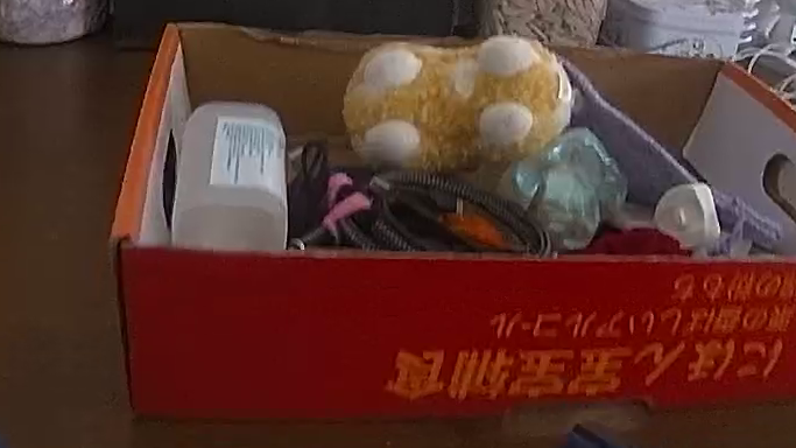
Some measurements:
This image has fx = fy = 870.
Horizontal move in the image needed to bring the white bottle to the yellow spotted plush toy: right.
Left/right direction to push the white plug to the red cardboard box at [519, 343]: left.
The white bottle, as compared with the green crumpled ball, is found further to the left in the image.
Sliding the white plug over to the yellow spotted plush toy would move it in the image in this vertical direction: up.
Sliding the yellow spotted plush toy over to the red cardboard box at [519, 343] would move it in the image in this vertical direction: down.
